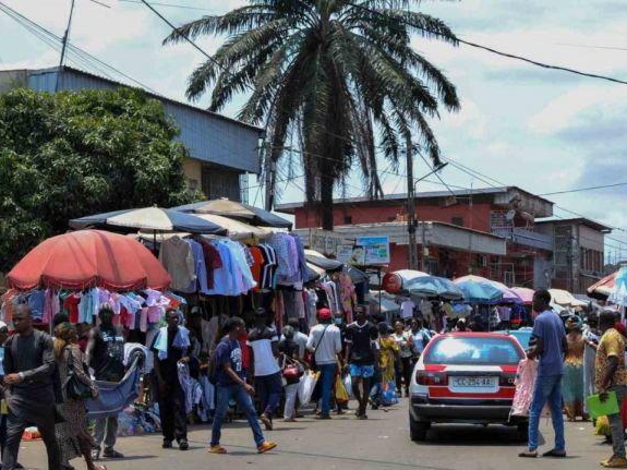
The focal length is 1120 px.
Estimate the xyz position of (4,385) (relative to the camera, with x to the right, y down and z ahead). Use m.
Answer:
(-3.07, 1.50, 11.18)

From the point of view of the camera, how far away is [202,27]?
32261 mm

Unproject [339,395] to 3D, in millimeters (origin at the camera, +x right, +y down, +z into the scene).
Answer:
(502, 3075, 21561)

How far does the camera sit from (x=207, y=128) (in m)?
35.9

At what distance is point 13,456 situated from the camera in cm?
1099

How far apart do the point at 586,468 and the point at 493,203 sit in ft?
175

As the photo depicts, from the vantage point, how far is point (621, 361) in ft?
44.1

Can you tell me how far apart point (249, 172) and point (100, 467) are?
26.1 metres

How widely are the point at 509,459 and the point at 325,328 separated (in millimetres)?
6975

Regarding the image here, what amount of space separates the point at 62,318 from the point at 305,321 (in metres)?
10.3

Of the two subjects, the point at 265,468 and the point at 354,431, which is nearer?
the point at 265,468

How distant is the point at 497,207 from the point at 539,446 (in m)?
52.0

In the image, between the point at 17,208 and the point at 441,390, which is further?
the point at 17,208

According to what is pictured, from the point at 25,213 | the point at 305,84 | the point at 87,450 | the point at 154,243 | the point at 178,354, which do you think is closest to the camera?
the point at 87,450

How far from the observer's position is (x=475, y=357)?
15.9 m

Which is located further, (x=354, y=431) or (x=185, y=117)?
(x=185, y=117)

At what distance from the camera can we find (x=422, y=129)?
107 feet

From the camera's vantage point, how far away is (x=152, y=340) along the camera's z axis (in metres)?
16.8

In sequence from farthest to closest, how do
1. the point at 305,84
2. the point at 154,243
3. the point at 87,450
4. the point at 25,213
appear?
the point at 305,84, the point at 25,213, the point at 154,243, the point at 87,450

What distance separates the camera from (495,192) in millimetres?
64777

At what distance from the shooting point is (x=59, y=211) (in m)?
26.4

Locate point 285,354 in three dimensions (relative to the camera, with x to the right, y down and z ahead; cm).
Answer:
(-52, 221, 2072)

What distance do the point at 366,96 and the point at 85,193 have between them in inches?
363
